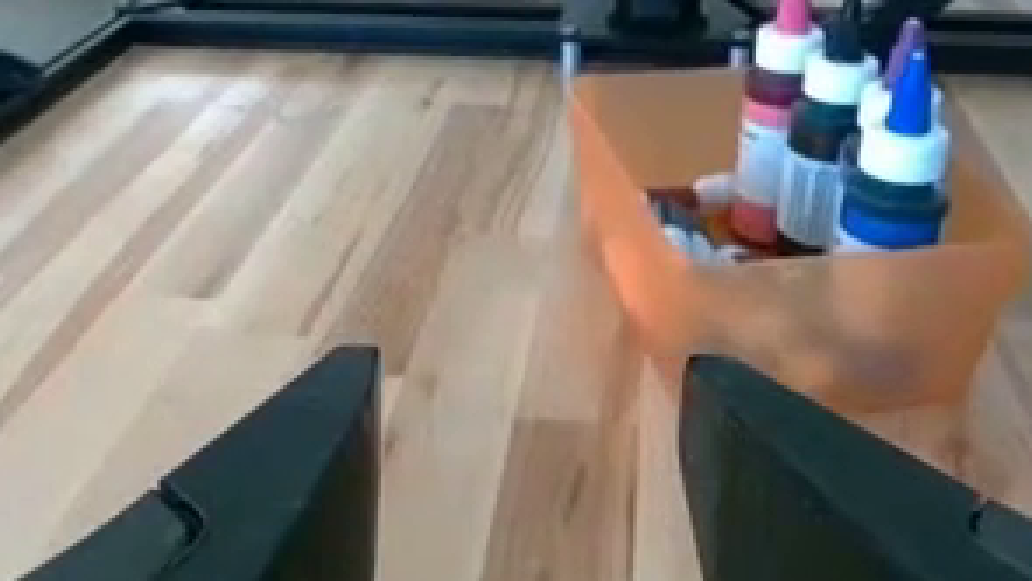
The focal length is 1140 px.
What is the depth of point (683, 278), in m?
0.370
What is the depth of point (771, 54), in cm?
48.1
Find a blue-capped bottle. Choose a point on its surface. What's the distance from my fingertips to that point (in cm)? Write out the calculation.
Where the fingertips would meet: at (554, 413), depth ~ 11.0 cm
Blue-capped bottle: at (897, 173), depth ~ 37.5 cm
Forward = object depth - fingertip depth = 37.5 - 11.0 = 26.5 cm
Right of the fingertips ~ 13.9 cm
Down from the fingertips ~ -3.3 cm
Straight-line distance = sqrt(forward**2 + right**2 + down**2) = sqrt(26.5**2 + 13.9**2 + (-3.3)**2) = 30.1 cm
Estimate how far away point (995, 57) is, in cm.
70.6
